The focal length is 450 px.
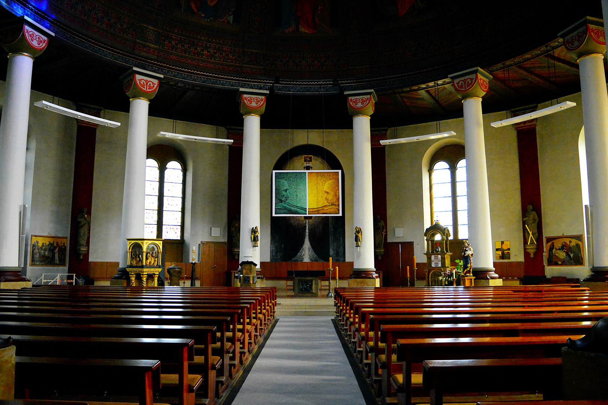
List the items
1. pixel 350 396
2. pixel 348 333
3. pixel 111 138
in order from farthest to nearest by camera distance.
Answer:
pixel 111 138
pixel 348 333
pixel 350 396

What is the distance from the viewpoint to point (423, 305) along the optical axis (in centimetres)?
515

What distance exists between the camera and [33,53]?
36.5 feet

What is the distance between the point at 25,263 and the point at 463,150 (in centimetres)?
1649

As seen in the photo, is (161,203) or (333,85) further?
(161,203)

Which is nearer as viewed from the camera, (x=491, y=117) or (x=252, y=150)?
(x=252, y=150)

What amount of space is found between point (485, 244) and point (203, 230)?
10842 mm

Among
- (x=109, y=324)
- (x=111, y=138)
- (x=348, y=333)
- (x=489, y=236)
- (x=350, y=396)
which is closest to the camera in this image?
(x=109, y=324)

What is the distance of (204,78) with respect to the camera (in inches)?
587

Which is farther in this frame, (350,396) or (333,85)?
(333,85)

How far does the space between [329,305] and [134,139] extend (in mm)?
7533

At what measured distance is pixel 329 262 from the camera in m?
18.0

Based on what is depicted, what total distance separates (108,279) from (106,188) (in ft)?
11.2

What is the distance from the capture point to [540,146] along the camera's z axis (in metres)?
16.6

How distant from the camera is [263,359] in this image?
5.70 m

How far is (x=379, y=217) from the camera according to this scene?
18.9 m

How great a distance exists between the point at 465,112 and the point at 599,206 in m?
4.93

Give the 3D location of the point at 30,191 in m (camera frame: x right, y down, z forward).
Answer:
(-9.01, -0.36, 14.84)

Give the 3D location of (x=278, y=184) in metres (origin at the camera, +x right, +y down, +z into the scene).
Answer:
(-0.89, -0.62, 15.68)

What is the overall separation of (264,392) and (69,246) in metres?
14.0

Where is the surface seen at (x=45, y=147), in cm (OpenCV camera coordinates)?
(-879, -186, 1533)

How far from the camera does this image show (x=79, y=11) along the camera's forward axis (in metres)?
12.5

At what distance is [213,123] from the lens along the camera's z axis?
19.2 metres
